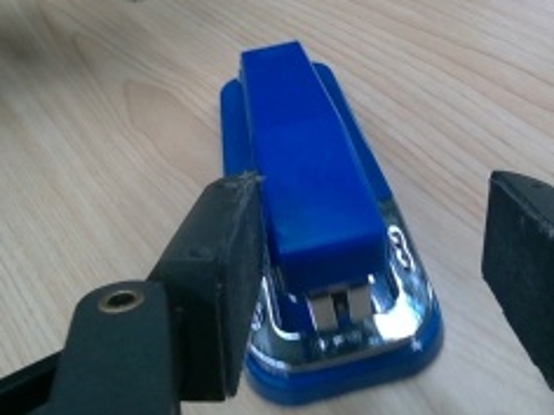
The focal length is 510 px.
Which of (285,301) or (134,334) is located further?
(285,301)

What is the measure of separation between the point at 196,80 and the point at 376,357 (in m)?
0.156

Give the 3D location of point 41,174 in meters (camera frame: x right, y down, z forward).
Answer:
(-0.093, -0.013, 0.214)

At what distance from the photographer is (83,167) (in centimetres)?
21.3

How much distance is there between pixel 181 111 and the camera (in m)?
0.226

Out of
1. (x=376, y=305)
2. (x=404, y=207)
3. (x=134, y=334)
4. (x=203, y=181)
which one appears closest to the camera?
(x=134, y=334)

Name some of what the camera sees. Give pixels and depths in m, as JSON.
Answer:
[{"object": "stapler", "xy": [301, 155], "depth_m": 0.106}]

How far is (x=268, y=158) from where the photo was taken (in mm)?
108

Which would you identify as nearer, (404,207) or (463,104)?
(404,207)

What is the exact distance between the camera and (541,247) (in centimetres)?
7.7

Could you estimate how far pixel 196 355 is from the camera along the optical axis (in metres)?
0.075

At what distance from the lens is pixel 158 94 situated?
0.236 metres

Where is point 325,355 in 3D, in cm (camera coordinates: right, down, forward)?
(1.3, 3.8, 13.4)

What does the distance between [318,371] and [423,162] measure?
0.090 m

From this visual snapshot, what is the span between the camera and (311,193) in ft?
0.315

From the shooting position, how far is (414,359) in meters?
0.136

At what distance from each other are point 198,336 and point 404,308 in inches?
3.08

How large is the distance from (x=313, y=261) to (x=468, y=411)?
0.067 meters
